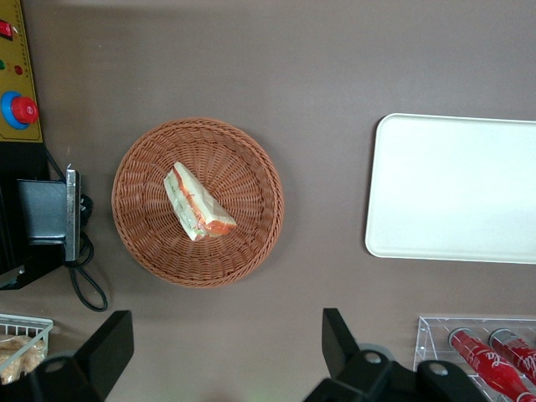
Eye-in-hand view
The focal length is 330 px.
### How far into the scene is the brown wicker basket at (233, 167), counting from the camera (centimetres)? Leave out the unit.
58.0

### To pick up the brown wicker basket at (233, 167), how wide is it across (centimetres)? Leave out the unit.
28.8

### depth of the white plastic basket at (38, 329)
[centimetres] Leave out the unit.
62.8

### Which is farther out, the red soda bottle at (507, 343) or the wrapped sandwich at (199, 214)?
red soda bottle

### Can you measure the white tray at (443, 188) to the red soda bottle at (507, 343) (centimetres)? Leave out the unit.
33.9

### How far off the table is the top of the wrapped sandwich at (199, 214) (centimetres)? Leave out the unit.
13.0

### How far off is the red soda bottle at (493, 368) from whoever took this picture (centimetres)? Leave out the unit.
53.8

